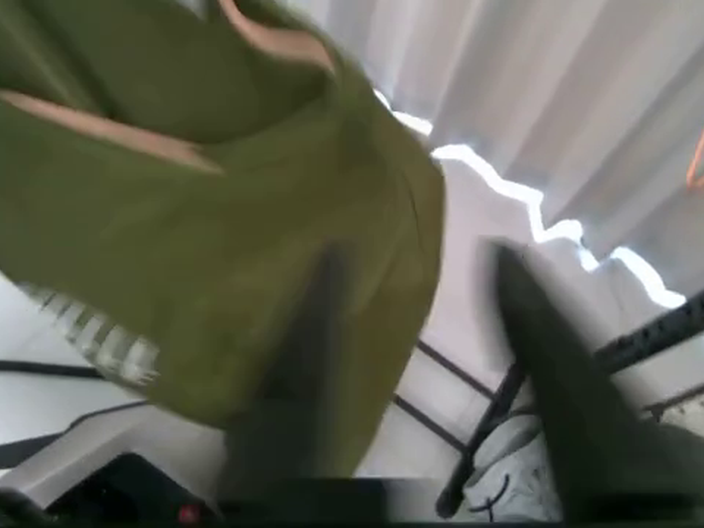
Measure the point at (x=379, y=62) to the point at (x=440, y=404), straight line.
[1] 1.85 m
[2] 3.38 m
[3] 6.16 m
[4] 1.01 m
4
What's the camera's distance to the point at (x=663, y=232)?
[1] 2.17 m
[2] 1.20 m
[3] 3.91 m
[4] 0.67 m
2
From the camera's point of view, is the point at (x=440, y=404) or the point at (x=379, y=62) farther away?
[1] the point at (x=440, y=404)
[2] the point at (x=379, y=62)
2
